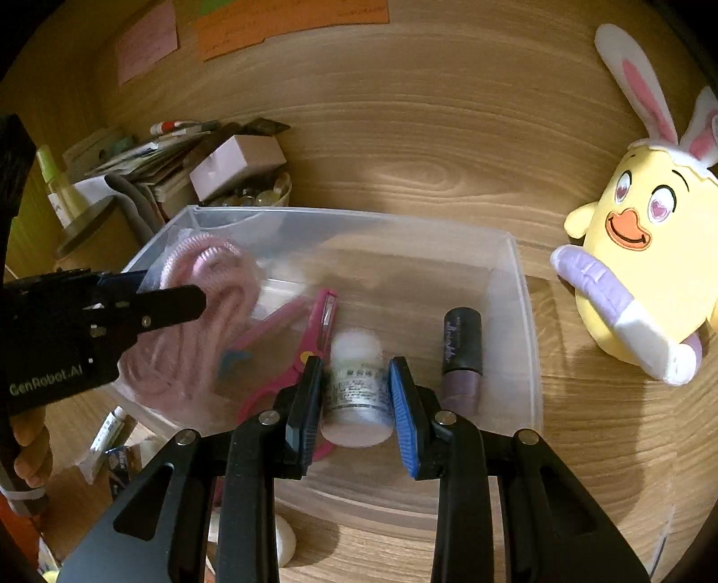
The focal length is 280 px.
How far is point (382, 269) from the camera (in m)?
0.197
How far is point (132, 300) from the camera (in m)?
0.094
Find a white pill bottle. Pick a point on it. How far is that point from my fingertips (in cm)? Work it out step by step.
Where the fingertips would meet: at (356, 374), depth ≈ 12.9 cm
White pill bottle: at (357, 414), depth ≈ 9.6 cm
Forward = object depth - fingertip depth = 9.6 - 12.9 = -3.3 cm
Right of the fingertips ≈ 0.0 cm
Down from the fingertips ≈ 0.6 cm
Straight-line distance = sqrt(forward^2 + right^2 + down^2) = sqrt((-3.3)^2 + 0.0^2 + 0.6^2) = 3.4 cm
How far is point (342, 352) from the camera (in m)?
0.116
